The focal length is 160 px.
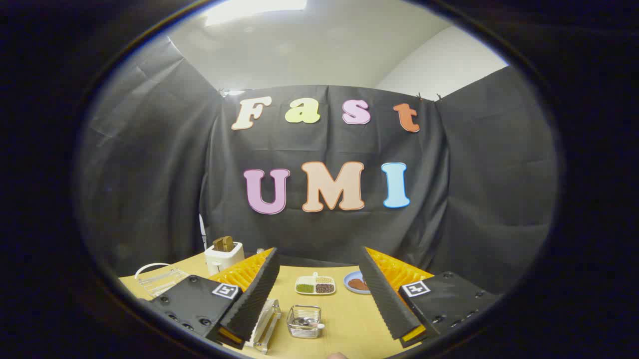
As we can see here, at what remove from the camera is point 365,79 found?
2.078 m

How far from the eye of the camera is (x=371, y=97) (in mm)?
1066

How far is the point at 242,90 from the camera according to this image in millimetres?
1171

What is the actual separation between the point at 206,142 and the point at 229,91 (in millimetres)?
723

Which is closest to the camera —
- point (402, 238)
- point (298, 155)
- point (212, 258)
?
point (212, 258)

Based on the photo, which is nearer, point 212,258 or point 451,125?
point 212,258

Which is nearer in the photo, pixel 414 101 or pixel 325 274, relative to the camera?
pixel 325 274

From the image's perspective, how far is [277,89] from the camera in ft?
3.727

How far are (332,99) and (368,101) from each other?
281mm

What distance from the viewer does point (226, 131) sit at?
105.2cm

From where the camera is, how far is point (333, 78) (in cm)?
203.3

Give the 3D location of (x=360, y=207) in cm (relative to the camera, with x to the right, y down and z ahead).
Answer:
(22.1, 13.8, 90.5)

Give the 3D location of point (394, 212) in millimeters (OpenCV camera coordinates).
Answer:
(426, 179, 880)

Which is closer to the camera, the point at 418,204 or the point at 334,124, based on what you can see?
the point at 418,204

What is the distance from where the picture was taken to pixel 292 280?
58.8 centimetres

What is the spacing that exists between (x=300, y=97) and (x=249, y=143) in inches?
22.29

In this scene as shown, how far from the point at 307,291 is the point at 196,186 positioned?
3.378ft

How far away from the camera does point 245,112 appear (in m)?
1.092

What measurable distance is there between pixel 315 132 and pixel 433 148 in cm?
83.2

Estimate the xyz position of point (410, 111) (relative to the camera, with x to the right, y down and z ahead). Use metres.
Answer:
(0.700, -0.679, 1.030)

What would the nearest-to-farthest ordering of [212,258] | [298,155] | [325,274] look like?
1. [212,258]
2. [325,274]
3. [298,155]

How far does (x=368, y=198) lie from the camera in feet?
3.001

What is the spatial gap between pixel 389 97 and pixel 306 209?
1182 millimetres
